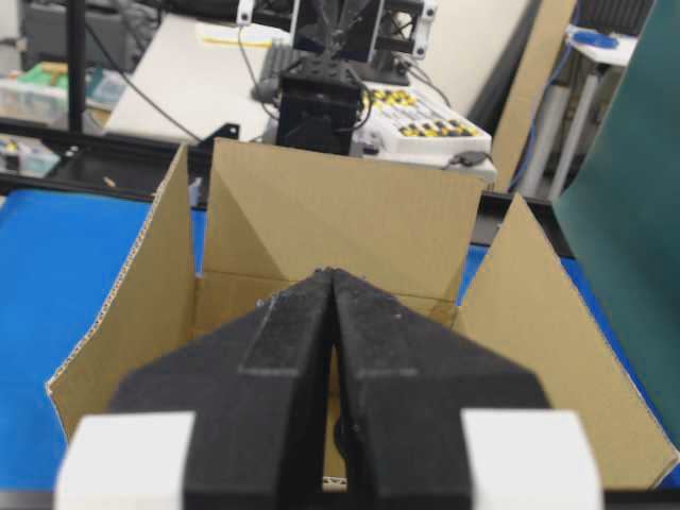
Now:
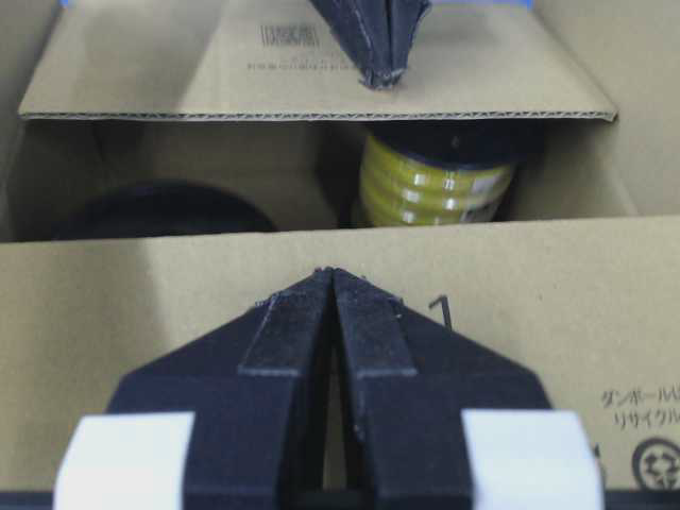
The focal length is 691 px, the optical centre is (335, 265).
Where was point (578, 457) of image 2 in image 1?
on the gripper
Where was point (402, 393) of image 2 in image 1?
on the gripper
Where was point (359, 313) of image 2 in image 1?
on the gripper
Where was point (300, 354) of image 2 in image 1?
on the gripper
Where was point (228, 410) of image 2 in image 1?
on the gripper
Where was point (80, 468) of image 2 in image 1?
on the gripper
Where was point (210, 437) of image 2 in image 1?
on the gripper
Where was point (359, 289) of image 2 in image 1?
on the gripper
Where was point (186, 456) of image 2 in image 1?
on the gripper
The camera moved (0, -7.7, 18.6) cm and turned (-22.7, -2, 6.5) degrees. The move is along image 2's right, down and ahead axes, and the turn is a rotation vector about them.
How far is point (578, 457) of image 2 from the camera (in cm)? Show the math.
Match in image 1: it moves with the camera, so can't triangulate
Estimated depth ≈ 7.8 cm
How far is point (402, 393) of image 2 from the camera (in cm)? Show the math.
Match in image 1: it moves with the camera, so can't triangulate
Estimated depth ≈ 8.9 cm
